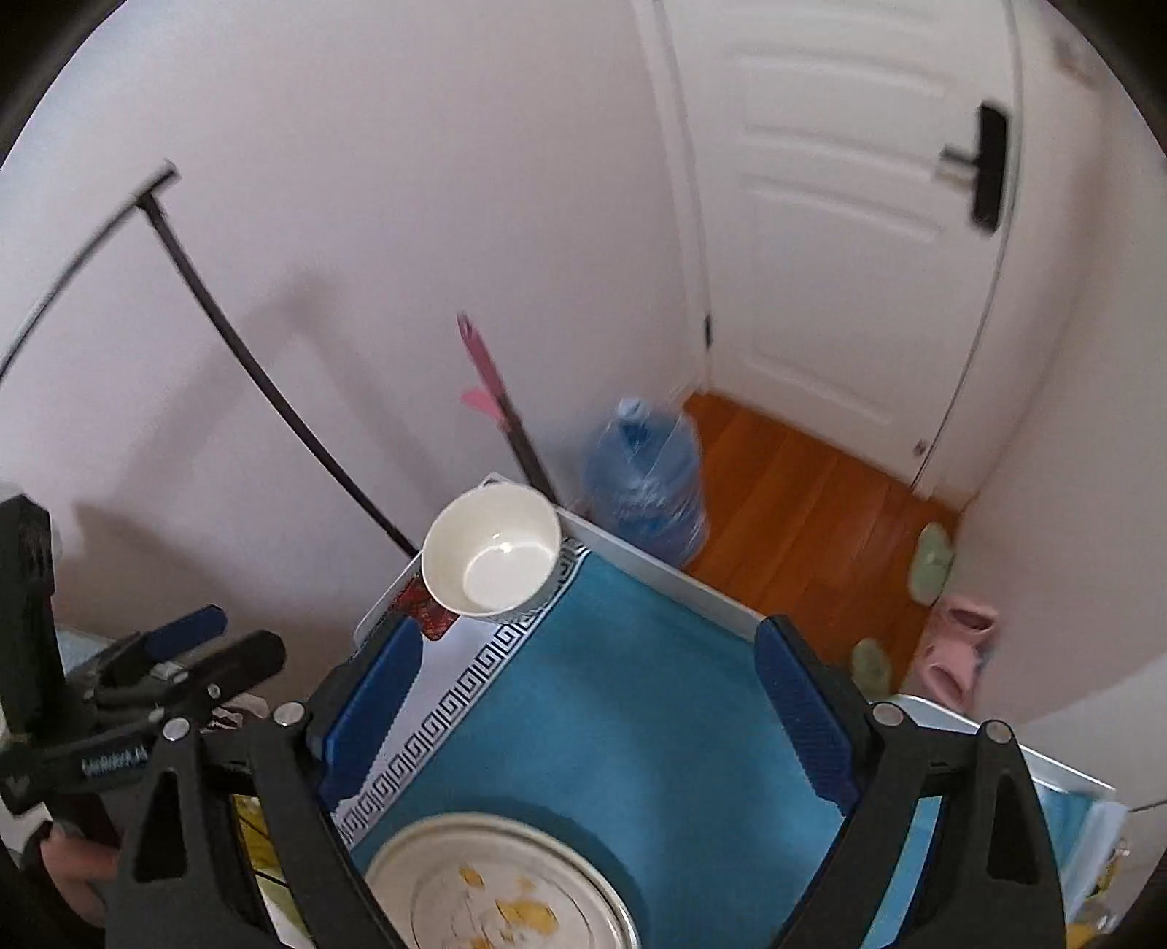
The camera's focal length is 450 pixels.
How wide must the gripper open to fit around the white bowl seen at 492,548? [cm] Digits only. 11.1
